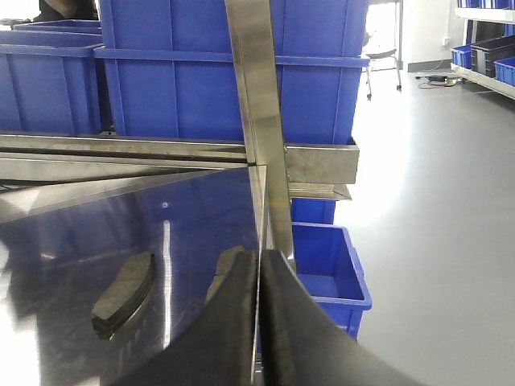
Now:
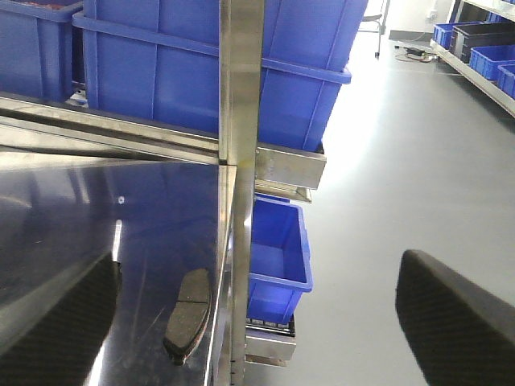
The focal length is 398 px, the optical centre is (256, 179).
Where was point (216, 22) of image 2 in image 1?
[226, 30]
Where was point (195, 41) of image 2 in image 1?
[209, 51]
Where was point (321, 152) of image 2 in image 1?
[352, 143]
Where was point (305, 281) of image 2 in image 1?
[362, 298]
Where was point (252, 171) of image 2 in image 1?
[283, 168]
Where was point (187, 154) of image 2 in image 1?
[215, 164]
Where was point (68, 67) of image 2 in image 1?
[95, 102]
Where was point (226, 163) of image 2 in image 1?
[255, 164]
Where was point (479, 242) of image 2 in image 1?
out of view
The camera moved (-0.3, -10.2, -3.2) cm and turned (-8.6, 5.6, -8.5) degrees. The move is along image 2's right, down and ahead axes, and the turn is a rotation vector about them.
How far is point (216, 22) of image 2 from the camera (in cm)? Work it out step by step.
Match in image 1: (226, 30)
Lens distortion: small
With the camera's turn undone = (226, 30) rotated by (8.6, -5.6, 8.5) degrees = (212, -51)
Disparity in y = -51 − 22 = -73 px
Pixels from centre = -51 − 179 = -230 px
Depth = (focal length × move down − pixels from centre × move ahead) ÷ disparity = (398 × (-10.2) − (-230) × (-3.2)) ÷ (-73) = (-4059.6 − 736) ÷ (-73) = -4795.6 ÷ (-73) = 65.7 cm
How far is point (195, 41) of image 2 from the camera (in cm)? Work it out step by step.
Match in image 1: (209, 51)
Lens distortion: small
With the camera's turn undone = (209, 51) rotated by (8.6, -5.6, 8.5) degrees = (190, -30)
Disparity in y = -30 − 41 = -71 px
Pixels from centre = -30 − 179 = -209 px
Depth = (focal length × move down − pixels from centre × move ahead) ÷ disparity = (398 × (-10.2) − (-209) × (-3.2)) ÷ (-71) = (-4059.6 − 668.8) ÷ (-71) = -4728.4 ÷ (-71) = 66.6 cm
